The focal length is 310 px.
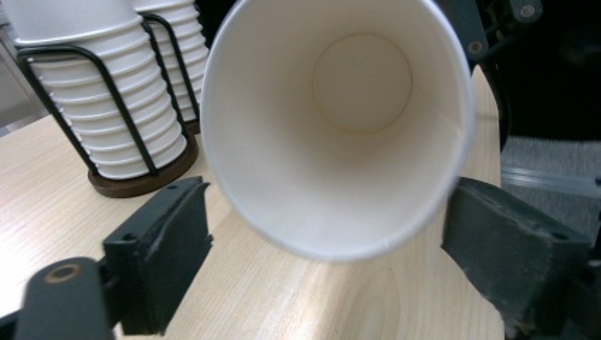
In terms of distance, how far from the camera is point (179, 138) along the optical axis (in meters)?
0.300

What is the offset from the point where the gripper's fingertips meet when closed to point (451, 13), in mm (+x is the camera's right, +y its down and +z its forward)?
(54, -74, 15)

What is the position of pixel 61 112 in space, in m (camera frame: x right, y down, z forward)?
(-0.196, -0.047, 0.250)

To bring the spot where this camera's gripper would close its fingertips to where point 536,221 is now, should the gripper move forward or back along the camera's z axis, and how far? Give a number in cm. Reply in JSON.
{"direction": "back", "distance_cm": 4.4}

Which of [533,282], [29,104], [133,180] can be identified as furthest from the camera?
[29,104]

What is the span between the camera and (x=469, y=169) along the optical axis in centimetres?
25.1

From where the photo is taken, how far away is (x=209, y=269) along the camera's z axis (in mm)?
207

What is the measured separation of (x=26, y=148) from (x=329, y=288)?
16.83 inches

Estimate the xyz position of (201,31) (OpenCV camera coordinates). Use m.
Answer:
(-0.110, -0.155, 0.342)

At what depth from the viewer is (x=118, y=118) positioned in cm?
24.4

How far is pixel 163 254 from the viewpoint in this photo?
0.239 feet

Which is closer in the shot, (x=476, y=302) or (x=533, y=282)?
(x=533, y=282)

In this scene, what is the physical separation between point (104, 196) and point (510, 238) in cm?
31.6

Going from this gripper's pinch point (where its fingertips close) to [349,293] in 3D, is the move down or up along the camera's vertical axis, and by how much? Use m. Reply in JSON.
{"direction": "down", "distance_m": 0.066}

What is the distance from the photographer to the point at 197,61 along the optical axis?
331 millimetres

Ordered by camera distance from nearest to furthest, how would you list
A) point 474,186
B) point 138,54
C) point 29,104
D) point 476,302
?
point 474,186 → point 476,302 → point 138,54 → point 29,104

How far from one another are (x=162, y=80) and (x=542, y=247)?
11.46 inches

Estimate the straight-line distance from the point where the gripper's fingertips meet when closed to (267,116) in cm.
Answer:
3.9

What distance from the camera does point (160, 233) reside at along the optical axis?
0.073 meters

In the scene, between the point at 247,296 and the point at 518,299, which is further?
the point at 247,296

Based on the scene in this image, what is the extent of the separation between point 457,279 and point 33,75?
12.89 inches

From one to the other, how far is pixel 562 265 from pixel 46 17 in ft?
0.953

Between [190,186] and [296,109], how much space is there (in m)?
0.068

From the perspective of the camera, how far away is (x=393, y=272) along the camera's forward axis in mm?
188

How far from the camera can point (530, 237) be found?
6.7 centimetres

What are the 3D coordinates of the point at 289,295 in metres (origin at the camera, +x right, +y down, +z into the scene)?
(-0.006, 0.075, 0.185)
